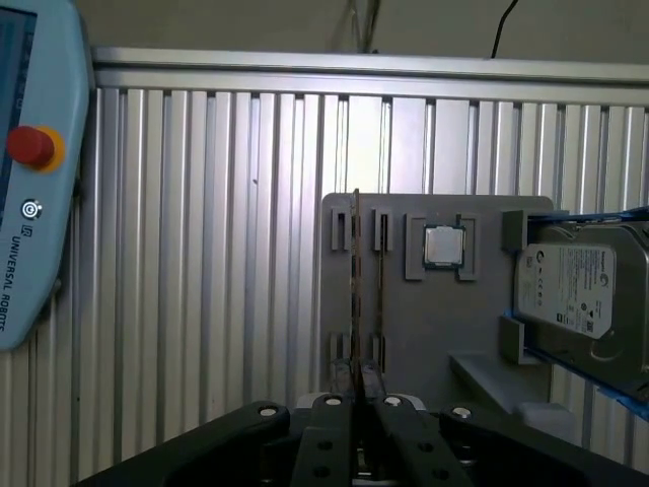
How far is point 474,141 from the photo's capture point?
35.5 centimetres

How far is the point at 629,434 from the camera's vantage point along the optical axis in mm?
366

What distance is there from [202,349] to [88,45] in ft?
0.909

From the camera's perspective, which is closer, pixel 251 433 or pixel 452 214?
pixel 251 433

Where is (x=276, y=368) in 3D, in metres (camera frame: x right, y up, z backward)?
(-0.044, -0.109, -0.361)

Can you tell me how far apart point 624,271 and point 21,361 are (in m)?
0.478

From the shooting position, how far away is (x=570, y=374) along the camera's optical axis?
36.5cm

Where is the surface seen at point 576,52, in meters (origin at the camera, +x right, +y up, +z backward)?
(0.262, 0.204, -0.413)

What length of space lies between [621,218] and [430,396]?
21.1 cm

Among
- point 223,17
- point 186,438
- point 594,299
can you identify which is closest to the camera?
point 186,438

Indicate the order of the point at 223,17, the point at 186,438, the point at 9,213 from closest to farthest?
1. the point at 186,438
2. the point at 9,213
3. the point at 223,17

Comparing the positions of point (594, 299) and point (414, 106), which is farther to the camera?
point (414, 106)

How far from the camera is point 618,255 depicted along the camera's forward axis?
0.766 feet

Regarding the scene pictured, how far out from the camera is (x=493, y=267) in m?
0.354

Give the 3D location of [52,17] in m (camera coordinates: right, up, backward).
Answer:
(-0.215, 0.181, -0.312)

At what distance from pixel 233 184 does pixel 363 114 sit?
13.1 cm

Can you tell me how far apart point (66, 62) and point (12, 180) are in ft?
0.338

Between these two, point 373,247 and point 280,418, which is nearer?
point 280,418

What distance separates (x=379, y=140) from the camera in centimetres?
35.5

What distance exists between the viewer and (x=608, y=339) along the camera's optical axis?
0.239 meters

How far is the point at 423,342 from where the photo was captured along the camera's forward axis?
1.171ft

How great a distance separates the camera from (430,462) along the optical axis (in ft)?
0.267

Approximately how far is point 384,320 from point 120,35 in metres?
0.384
